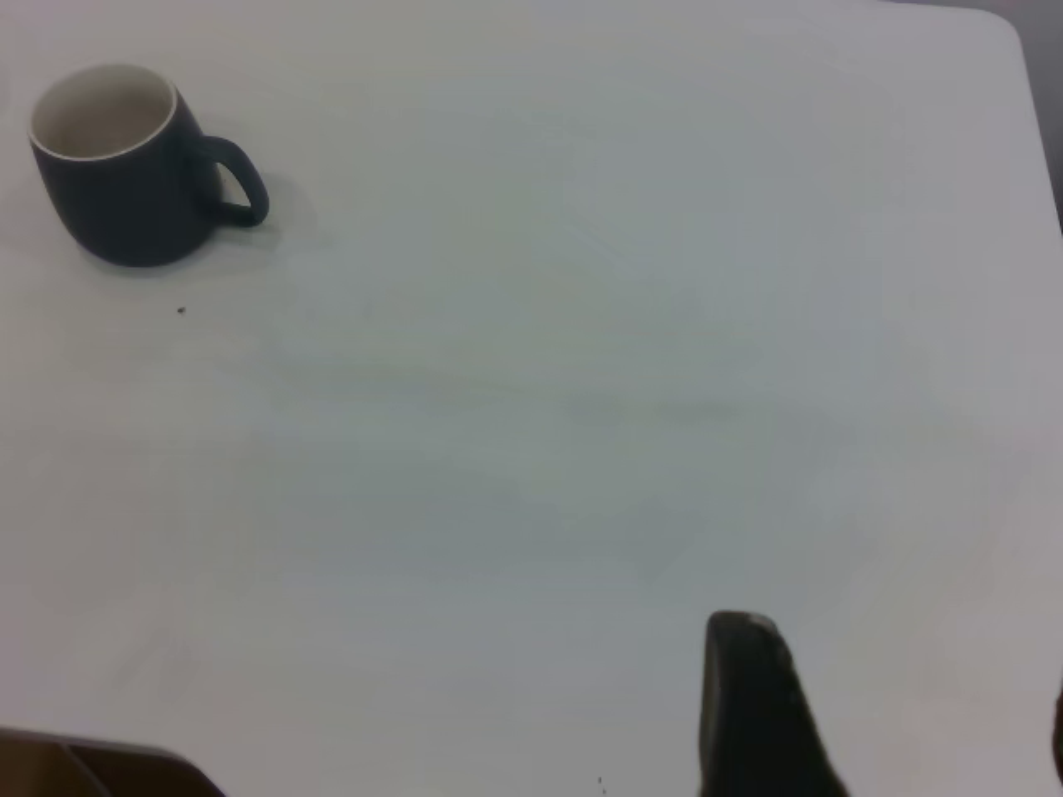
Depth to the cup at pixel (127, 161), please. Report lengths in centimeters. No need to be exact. 54 centimeters or so.
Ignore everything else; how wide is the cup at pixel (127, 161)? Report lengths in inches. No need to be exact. 3 inches or so.
